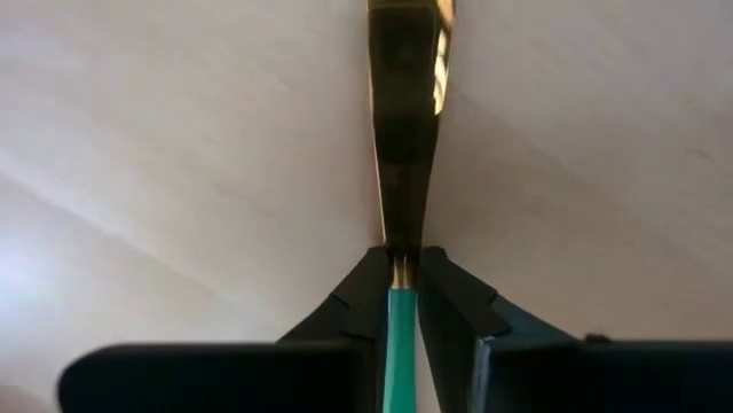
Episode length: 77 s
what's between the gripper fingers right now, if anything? The gripper has a slim gold utensil-like item with a teal handle between its fingers.
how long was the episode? The episode was 77 seconds long.
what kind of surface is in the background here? It's a plain, pale surface, a bit out of focus.
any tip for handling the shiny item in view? Grip firmly, it may slip or twist.
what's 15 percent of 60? 15 percent of 60 is 9.
